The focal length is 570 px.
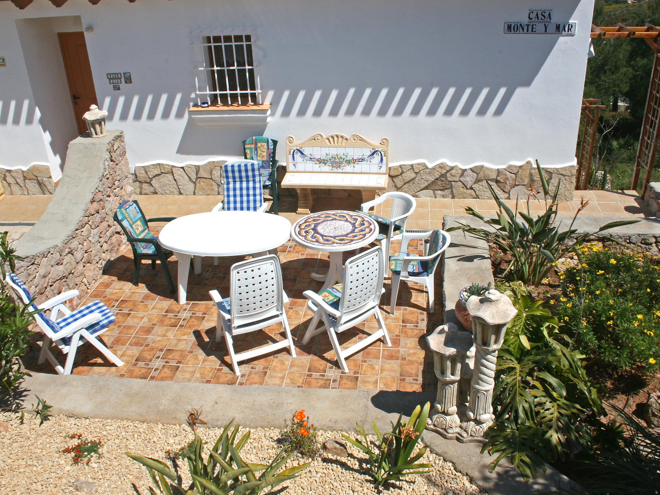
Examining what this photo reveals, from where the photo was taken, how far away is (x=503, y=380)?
4.06m

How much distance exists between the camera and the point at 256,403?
432 cm

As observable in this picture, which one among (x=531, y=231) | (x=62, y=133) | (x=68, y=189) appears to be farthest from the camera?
(x=62, y=133)

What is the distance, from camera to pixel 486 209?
8538mm

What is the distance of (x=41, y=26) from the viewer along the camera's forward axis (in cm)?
925

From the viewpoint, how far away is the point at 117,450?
13.0ft

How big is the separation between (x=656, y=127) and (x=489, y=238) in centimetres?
485

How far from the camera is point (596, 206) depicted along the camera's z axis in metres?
8.44

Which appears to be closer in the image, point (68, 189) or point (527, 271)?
point (527, 271)

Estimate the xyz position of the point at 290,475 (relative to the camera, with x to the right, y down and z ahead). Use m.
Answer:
(-0.24, 1.35, 3.36)

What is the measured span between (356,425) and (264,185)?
5.04m

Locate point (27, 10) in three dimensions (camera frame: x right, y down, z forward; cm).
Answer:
(-462, -361, 865)

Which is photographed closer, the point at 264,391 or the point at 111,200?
the point at 264,391

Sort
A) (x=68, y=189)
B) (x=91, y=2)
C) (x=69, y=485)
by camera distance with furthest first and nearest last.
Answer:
(x=91, y=2)
(x=68, y=189)
(x=69, y=485)

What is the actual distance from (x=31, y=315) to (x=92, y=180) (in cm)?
295

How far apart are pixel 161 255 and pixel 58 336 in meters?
1.67

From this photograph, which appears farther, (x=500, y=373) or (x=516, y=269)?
(x=516, y=269)

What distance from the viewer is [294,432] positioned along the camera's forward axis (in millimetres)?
3940

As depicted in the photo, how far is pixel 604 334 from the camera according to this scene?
451 centimetres

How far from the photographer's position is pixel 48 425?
420 centimetres

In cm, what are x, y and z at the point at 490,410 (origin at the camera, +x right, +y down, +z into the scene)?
(111, 112, 392)

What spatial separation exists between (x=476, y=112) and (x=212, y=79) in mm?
4114

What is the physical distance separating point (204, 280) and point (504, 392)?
12.7ft
